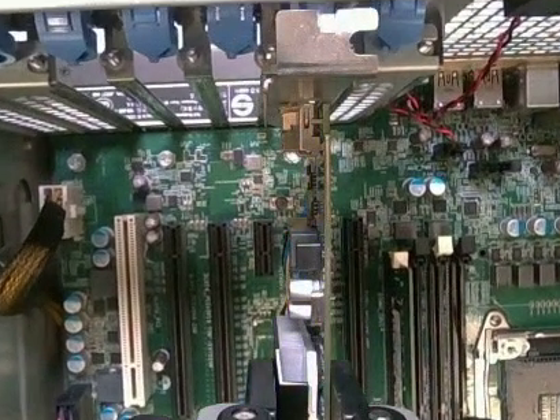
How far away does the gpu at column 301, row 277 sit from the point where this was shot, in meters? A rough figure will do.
0.15 m.
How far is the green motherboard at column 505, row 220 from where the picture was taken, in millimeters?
252 mm.
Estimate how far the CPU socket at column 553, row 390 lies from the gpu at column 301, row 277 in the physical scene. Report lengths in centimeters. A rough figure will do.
18 cm.
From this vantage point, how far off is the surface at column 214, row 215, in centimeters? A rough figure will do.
25 cm.
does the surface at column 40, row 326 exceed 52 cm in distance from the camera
No.
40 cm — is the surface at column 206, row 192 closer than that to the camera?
Yes.
